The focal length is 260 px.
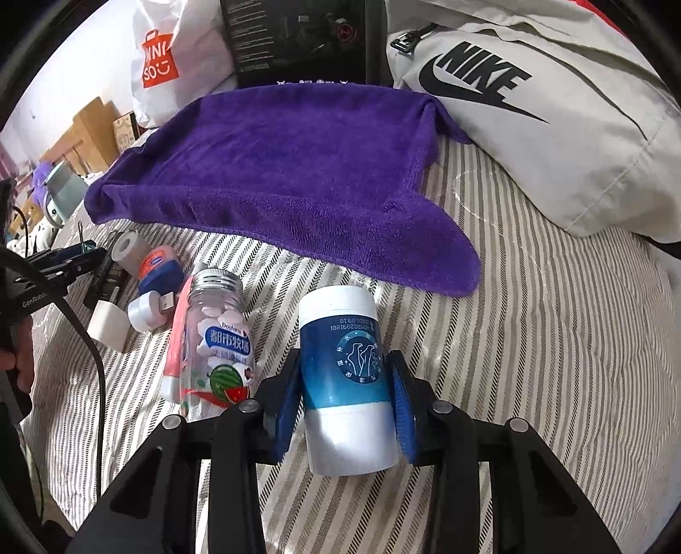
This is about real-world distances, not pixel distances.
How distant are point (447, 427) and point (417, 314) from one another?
7.7 cm

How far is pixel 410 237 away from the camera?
12.2 cm

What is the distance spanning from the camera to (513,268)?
148 mm

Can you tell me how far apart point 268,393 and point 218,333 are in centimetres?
4.1

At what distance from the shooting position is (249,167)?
202 mm

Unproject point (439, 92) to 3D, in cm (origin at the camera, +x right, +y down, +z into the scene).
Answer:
(9.1, -19.1, 18.8)

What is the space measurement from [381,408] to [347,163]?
0.182m

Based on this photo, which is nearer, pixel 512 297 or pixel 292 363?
pixel 292 363

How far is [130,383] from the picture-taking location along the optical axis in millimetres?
120

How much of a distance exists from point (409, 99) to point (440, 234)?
0.607 feet

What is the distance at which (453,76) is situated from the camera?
163 millimetres

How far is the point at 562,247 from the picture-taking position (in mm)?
155

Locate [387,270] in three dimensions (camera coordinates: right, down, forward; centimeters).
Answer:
(2.2, -1.0, 13.9)

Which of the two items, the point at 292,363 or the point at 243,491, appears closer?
the point at 243,491

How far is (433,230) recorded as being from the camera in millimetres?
123

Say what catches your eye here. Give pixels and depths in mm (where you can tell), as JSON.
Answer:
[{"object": "pink tube", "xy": [177, 337], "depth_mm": 121}, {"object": "grey Nike bag", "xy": [541, 111]}, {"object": "purple towel", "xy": [290, 179], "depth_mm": 189}, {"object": "blue-and-white canister", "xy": [347, 384], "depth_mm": 86}, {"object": "cable", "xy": [85, 337]}, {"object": "clear candy jar", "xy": [219, 341]}]

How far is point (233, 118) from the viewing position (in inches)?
10.33
